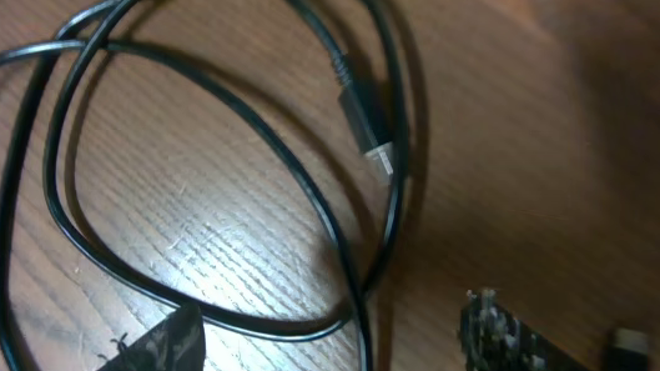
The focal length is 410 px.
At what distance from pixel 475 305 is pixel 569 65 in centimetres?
8.3

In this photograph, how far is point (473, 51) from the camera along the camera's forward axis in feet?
0.425

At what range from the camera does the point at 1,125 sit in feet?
0.511

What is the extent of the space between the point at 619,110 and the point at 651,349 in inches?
2.80

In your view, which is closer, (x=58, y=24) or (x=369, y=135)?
(x=369, y=135)

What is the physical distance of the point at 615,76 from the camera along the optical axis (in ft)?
0.403

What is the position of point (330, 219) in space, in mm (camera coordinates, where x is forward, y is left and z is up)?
(129, 0, -11)

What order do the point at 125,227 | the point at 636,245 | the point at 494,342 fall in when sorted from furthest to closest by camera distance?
the point at 125,227, the point at 636,245, the point at 494,342

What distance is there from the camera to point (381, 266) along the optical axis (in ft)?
0.422

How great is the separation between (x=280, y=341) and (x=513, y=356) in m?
0.082

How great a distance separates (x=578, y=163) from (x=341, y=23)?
0.087m

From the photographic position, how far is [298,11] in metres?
0.138

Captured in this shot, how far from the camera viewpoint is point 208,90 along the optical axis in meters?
0.139

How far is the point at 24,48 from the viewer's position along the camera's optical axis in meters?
0.151

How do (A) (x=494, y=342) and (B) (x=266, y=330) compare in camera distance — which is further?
(B) (x=266, y=330)

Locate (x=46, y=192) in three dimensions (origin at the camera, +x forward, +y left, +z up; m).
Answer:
(0.148, 0.105, -0.003)

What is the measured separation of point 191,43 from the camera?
145mm
